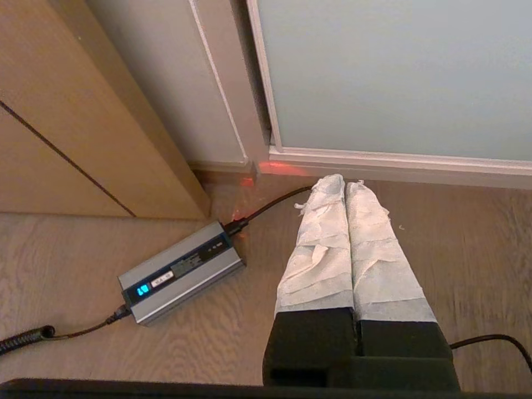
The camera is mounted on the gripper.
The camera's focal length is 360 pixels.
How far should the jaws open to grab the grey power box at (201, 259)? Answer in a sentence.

A gripper closing on the grey power box at (201, 259) needs an opening of about 10.2 cm.

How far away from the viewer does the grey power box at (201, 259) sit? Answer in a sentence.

Relative to the camera, the grey power box at (201, 259) sits at a depth of 67.2 cm.

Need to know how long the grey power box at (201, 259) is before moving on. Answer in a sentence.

The overall length of the grey power box at (201, 259) works out to 21.3 cm.

